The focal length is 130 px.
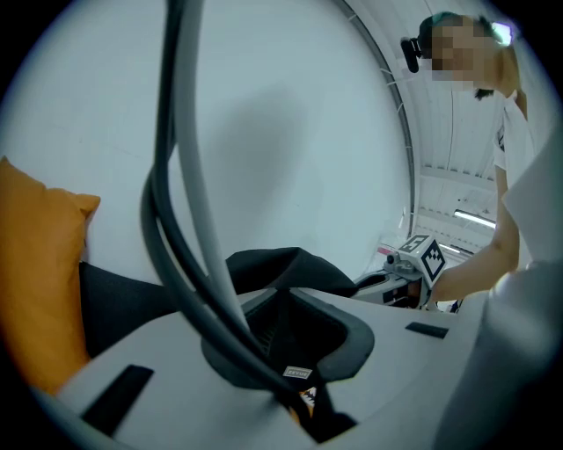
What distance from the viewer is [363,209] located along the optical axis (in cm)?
83.5

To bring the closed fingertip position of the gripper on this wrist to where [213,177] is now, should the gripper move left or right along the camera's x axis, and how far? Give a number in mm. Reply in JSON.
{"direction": "left", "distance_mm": 178}

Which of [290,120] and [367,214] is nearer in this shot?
[290,120]

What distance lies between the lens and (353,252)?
0.903 m

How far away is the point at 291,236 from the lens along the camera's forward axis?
1.664 ft

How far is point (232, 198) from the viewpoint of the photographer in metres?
0.343

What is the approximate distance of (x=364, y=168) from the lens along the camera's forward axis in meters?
0.724

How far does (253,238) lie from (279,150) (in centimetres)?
29.0

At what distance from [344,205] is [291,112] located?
0.508 m

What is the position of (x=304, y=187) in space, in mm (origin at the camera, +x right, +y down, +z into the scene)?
(86, -139, 484)

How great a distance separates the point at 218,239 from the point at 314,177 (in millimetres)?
410

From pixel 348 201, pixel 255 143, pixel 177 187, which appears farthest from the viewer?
pixel 348 201

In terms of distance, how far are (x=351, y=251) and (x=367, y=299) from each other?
81.4 centimetres

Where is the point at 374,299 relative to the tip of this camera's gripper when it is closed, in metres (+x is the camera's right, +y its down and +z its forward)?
(0.127, 0.057, 0.046)

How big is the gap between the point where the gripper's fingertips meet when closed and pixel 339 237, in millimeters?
687

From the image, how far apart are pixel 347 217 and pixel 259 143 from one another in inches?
24.01

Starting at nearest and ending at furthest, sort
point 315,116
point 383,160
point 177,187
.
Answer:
1. point 177,187
2. point 315,116
3. point 383,160

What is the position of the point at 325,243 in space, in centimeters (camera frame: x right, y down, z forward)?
(21.7, 9.4, 64.7)

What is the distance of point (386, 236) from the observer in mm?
1146

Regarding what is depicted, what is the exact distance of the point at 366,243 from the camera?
1.017 m

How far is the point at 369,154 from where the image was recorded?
2.401ft

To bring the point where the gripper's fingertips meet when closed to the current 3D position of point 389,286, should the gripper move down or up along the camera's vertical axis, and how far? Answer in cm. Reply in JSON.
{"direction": "down", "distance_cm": 3.9}

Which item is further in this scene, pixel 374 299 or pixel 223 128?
pixel 223 128

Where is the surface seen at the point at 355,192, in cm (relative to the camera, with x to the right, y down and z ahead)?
(43.8, -19.3, 71.6)

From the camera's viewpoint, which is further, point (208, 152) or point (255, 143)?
point (255, 143)

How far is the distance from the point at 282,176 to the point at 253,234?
0.210 meters

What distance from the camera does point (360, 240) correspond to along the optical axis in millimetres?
929
